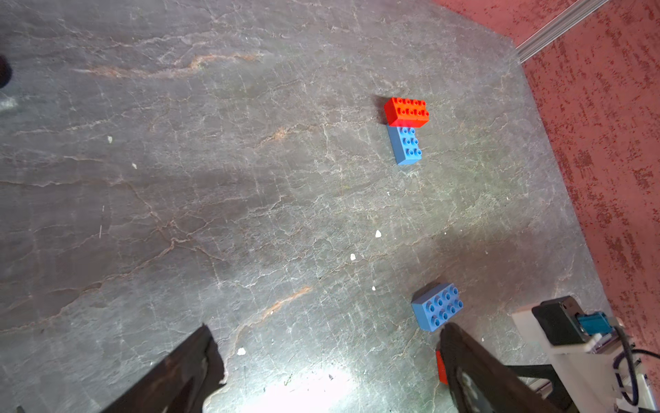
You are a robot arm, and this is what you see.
Question: At what distance from the camera does the point at [560, 213] appear?
Answer: approx. 52.8 cm

Question: What's the range from the camera to the point at [299, 381]?
Answer: approx. 22.0 cm

Question: Depth estimate for the point at [533, 187], please.
Answer: approx. 50.7 cm

Question: Looking at this photo, what's the depth of the point at [101, 213]?
Answer: approx. 18.9 cm

